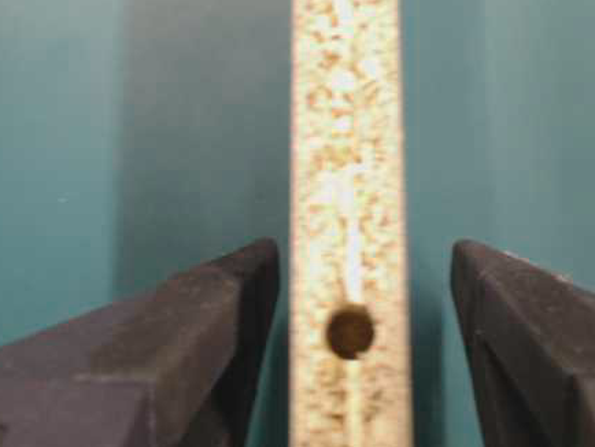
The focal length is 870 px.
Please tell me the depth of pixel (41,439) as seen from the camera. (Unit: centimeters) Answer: Approximately 7 centimeters.
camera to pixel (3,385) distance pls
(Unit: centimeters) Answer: The depth is 8 centimeters.
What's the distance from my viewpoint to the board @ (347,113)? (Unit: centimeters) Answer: That's 13 centimeters.
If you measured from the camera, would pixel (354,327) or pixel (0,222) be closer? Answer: Pixel (354,327) is in front.
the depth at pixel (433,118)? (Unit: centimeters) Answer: Roughly 18 centimeters from the viewpoint.
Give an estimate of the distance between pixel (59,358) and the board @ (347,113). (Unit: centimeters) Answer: Around 6 centimeters, point to point.
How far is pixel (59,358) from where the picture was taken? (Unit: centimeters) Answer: That's 9 centimeters.
